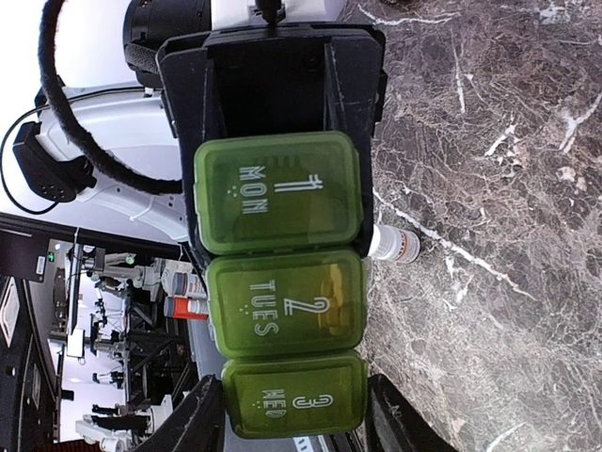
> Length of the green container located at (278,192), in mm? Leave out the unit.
41
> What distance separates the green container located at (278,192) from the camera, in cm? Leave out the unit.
7.8
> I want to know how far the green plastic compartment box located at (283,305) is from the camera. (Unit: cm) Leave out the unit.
8.0
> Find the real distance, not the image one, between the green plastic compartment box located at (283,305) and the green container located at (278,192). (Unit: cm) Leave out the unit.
2.8
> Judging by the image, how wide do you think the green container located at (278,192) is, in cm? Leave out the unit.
2.8
